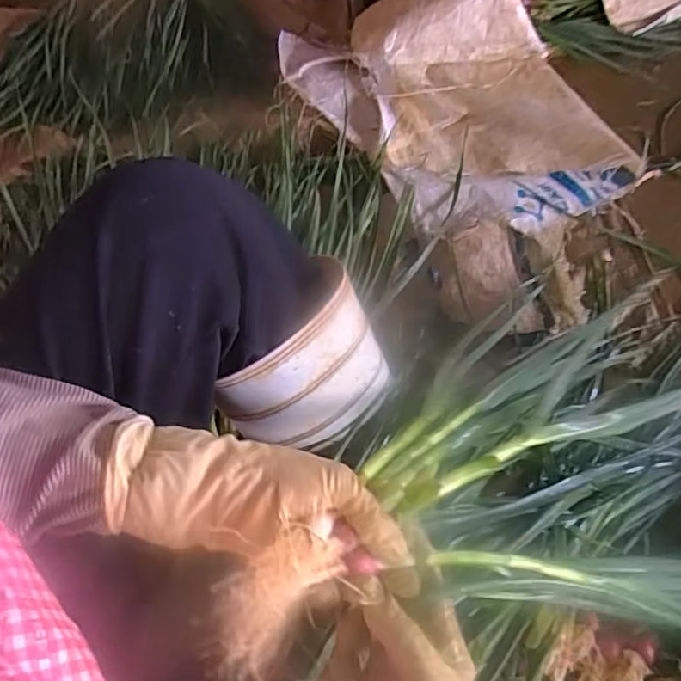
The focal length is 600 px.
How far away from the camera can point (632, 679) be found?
48.3 cm

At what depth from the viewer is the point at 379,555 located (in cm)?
34.2

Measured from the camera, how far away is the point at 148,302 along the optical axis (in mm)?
365

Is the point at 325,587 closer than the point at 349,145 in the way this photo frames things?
Yes

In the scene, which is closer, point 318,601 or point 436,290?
point 318,601

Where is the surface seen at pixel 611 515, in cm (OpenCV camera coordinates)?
(25.7, 16.6, 56.6)

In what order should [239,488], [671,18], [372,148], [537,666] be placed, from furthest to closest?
1. [671,18]
2. [372,148]
3. [537,666]
4. [239,488]

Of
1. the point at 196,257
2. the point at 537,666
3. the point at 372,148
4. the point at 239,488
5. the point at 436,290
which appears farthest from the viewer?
the point at 372,148

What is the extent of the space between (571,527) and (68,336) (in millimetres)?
447

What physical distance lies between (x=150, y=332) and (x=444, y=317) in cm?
50.6

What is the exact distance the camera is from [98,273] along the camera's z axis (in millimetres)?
356

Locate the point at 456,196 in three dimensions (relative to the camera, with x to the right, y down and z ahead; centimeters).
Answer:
(17.1, -21.3, 88.2)

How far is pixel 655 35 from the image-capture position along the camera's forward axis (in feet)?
3.360

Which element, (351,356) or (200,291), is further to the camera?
(351,356)

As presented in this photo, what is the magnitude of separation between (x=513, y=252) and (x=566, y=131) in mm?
245

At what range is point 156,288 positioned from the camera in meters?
0.366

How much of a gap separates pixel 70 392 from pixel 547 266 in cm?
65.4

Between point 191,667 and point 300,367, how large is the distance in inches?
8.54

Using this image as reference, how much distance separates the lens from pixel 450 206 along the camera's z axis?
87.8cm

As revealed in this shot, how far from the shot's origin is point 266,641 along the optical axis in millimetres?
333

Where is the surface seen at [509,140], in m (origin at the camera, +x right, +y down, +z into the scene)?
(0.269, -0.318, 0.947)

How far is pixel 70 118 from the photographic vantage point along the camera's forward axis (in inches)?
41.85

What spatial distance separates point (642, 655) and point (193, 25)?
1.233 meters
